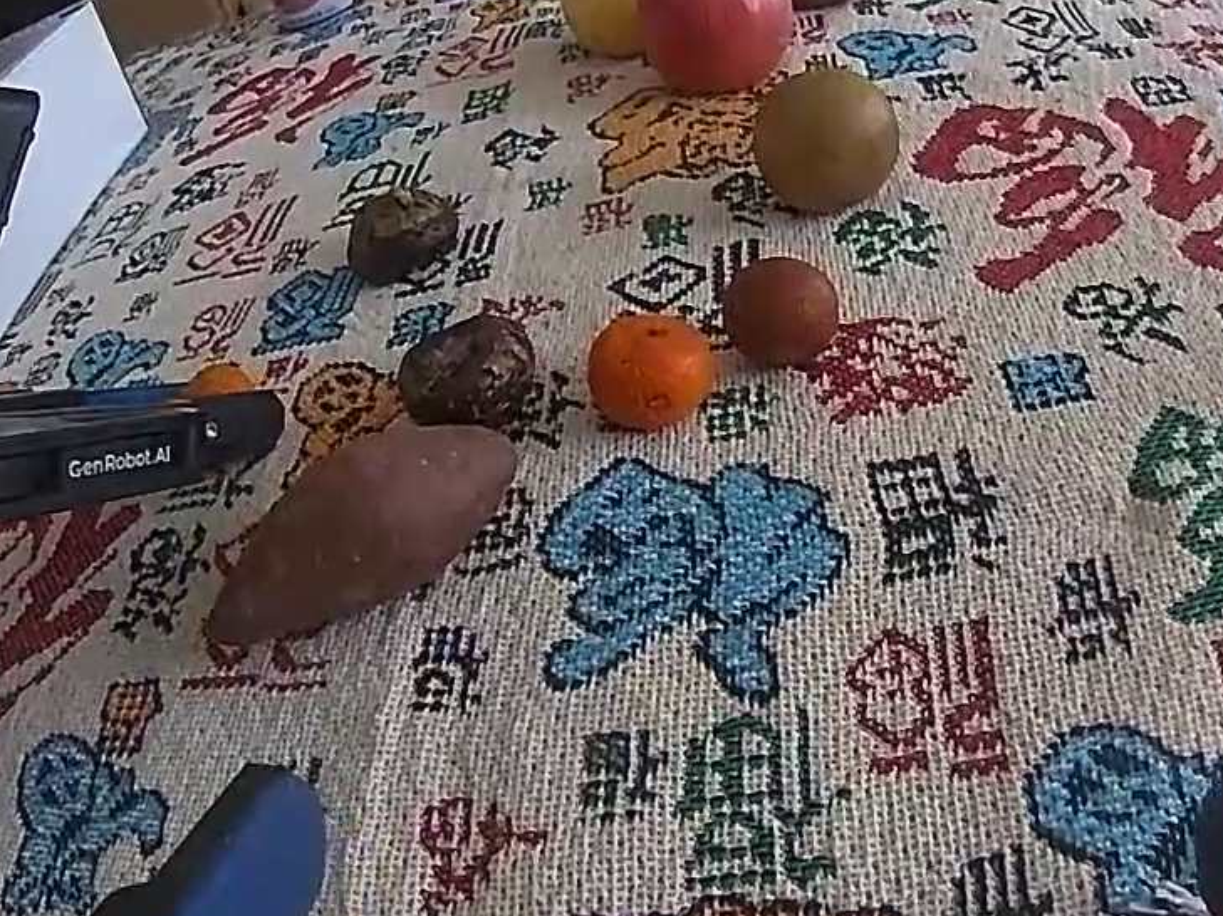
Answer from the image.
Q: In a coordinate system for this image where y increases upward, would the red apple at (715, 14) get a higher y value than the small brown fruit at (780, 309)?
A: Yes.
Q: If held right in front of the wrist camera, which would block more of the view, the red apple or the small brown fruit at (780, 309)?
A: The red apple.
Q: Claim one: the red apple is bigger than the small brown fruit at (780, 309). Claim two: the small brown fruit at (780, 309) is bigger than the red apple. Which claim is true, claim two or claim one?
A: Claim one.
